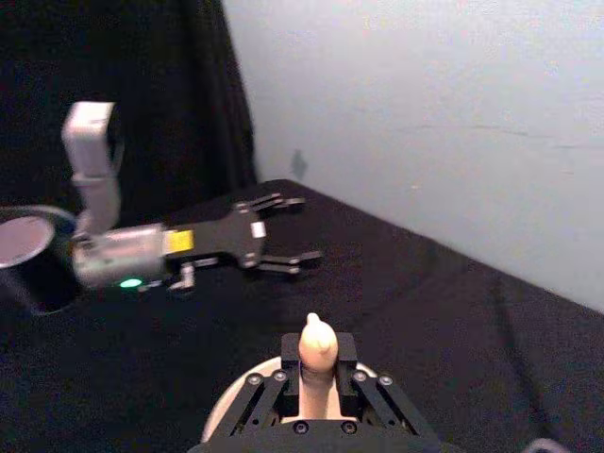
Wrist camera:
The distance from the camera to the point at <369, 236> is 59.1 centimeters.
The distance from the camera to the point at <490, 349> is 36.0 centimeters.
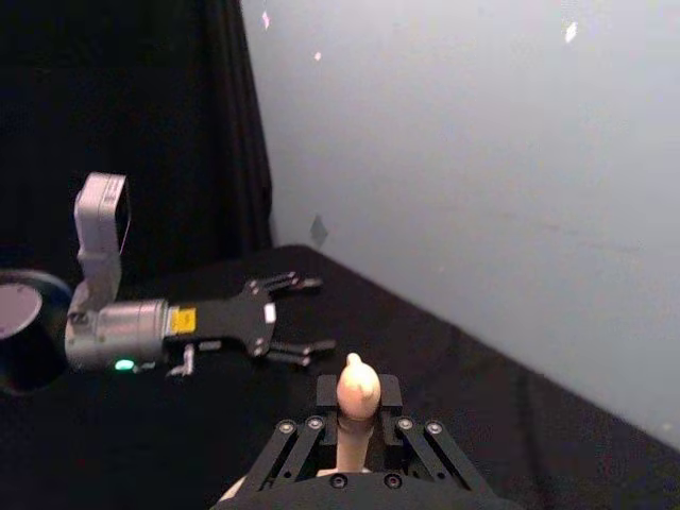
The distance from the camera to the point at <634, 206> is 36.2 centimeters.
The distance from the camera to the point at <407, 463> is 12.7 centimeters.
